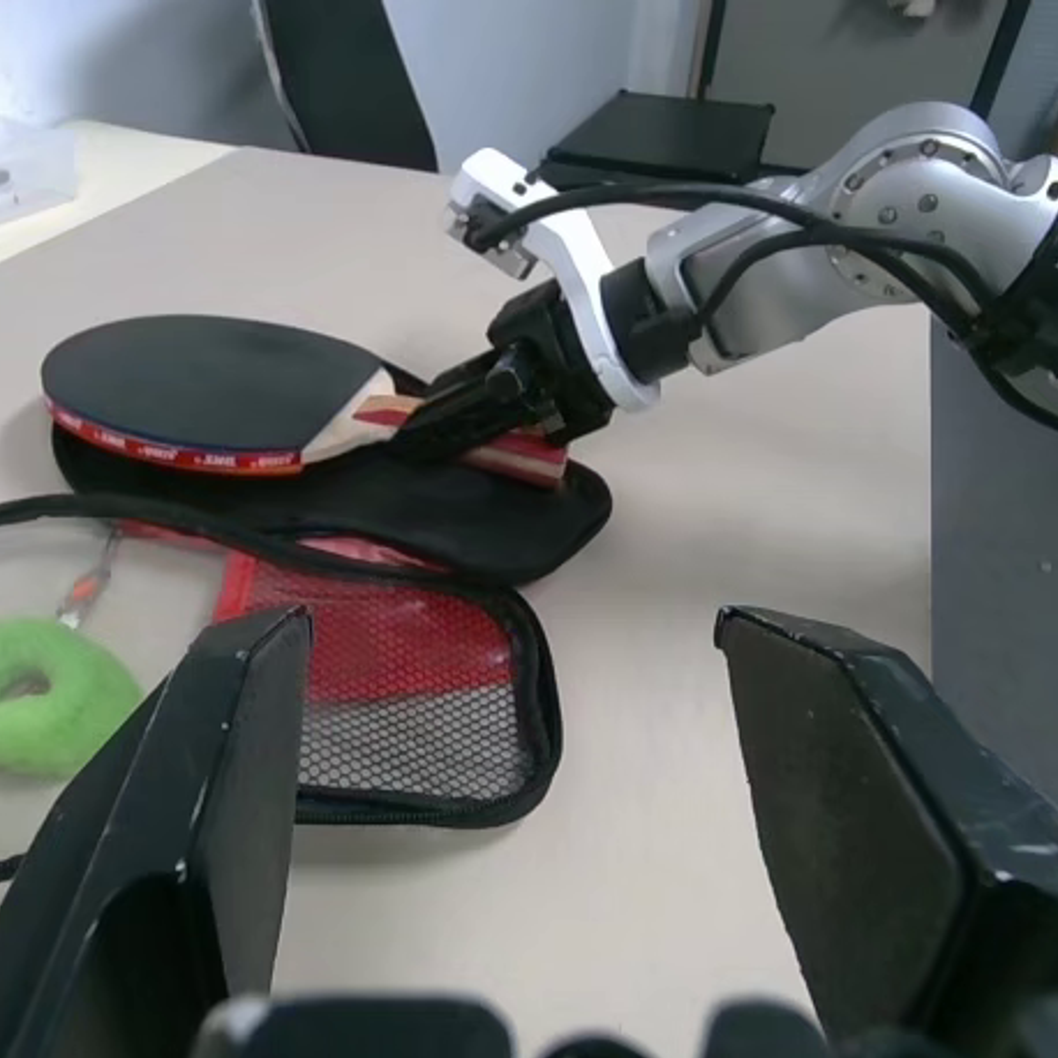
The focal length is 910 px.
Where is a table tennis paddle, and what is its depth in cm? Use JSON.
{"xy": [199, 393], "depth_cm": 42.0}
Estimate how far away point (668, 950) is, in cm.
24.7
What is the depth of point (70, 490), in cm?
41.5
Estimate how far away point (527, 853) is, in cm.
27.0
